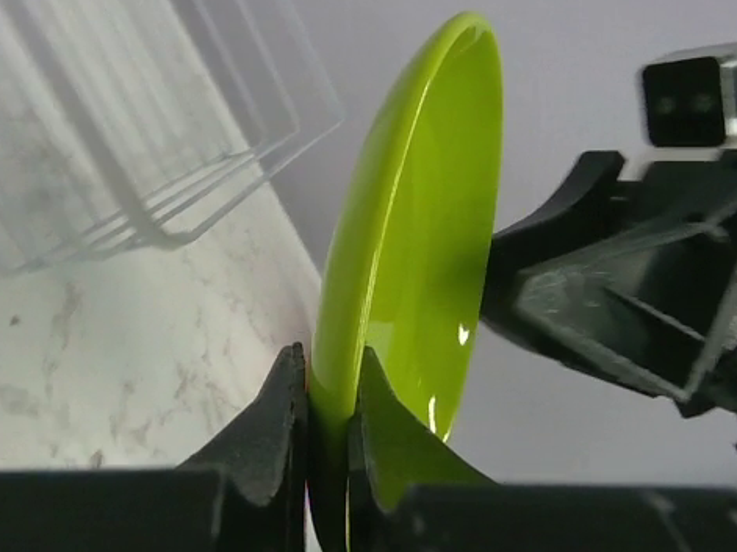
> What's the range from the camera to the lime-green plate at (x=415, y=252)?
20.3 centimetres
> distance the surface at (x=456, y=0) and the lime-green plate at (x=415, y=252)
45.1 centimetres
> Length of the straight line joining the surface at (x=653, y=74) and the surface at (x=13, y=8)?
36.2 centimetres
